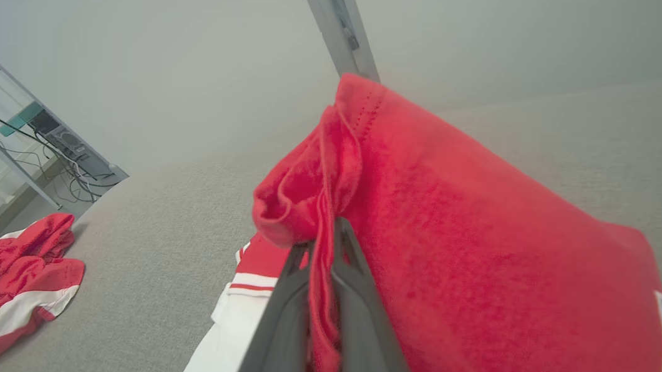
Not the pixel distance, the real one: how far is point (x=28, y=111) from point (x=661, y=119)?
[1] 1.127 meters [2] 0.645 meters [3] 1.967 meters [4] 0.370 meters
3
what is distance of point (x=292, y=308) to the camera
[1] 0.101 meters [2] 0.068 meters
2
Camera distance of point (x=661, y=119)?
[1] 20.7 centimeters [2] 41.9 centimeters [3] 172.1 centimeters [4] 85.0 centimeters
1
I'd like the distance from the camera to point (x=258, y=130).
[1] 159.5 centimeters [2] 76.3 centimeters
2
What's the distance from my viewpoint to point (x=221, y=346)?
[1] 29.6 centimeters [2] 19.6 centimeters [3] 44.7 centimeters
2
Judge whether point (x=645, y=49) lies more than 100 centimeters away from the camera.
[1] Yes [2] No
2
